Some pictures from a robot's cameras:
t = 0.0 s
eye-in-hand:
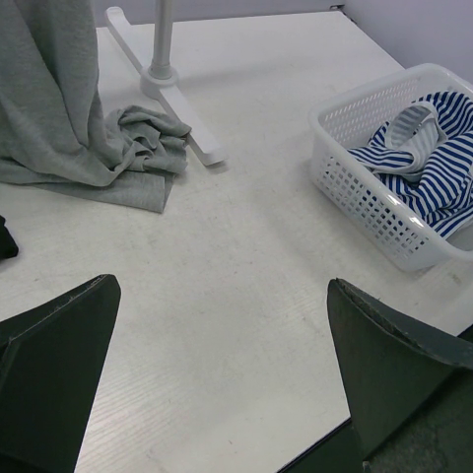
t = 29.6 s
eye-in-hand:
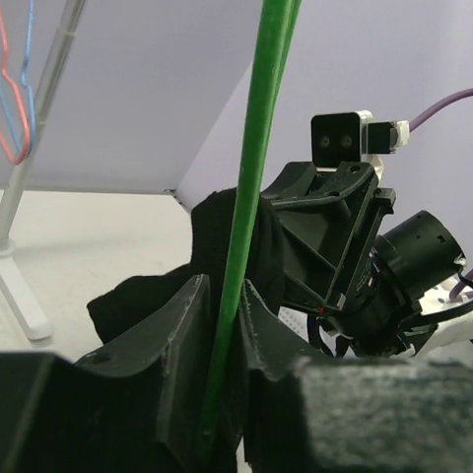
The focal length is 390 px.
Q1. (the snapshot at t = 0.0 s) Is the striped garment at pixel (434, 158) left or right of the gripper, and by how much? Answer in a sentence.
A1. Lining my fingers up with the striped garment at pixel (434, 158) takes a sideways move of 0.245 m to the right.

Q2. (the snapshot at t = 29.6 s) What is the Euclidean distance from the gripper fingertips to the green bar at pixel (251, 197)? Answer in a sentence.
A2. Measured at the fingertips, my distance to the green bar at pixel (251, 197) is 0.056 m.

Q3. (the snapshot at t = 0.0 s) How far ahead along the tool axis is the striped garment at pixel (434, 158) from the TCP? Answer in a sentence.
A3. For the fingertips to be even with the striped garment at pixel (434, 158), the arm must advance 0.300 m.

